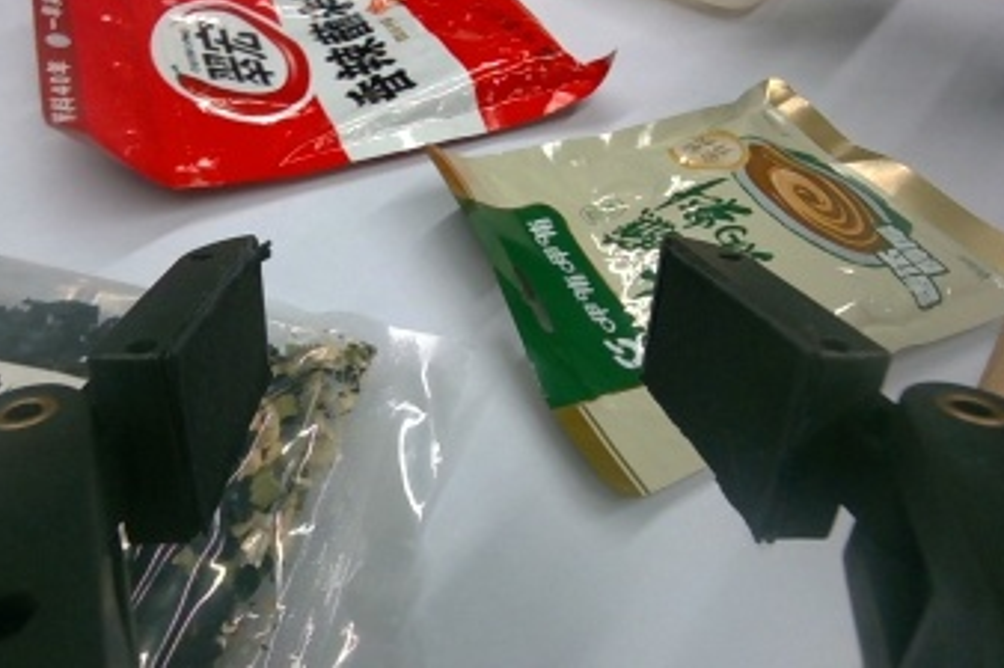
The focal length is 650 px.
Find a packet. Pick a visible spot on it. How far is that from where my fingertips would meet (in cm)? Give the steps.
Where the fingertips would meet: pixel (446, 284), depth ≈ 10.8 cm
Packet: pixel (236, 72), depth ≈ 26.7 cm
Ahead = object depth - fingertip depth = 26.7 - 10.8 = 15.9 cm
Right of the fingertips ≈ -8.0 cm
Down from the fingertips ≈ -9.5 cm
Straight-line distance = √(ahead² + right² + down²) = √(15.9² + (-8.0)² + (-9.5)²) = 20.2 cm
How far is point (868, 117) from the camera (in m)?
0.292
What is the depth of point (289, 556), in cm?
14.3
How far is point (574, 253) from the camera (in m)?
0.221
